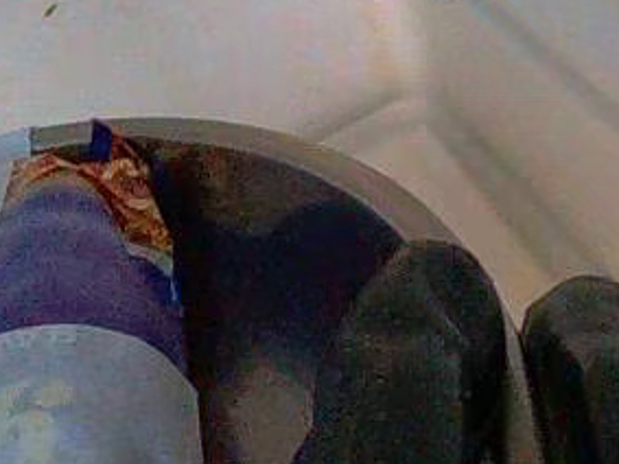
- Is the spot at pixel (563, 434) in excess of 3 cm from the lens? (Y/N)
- Y
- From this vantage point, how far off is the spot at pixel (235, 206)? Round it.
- around 16 cm
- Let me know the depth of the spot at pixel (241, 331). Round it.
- around 16 cm
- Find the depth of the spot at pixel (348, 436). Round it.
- around 7 cm
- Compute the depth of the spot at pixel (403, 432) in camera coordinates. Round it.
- around 6 cm
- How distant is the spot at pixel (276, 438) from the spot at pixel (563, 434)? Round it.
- around 9 cm
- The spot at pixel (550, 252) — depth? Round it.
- around 32 cm
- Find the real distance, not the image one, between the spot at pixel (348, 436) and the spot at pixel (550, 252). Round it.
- around 27 cm
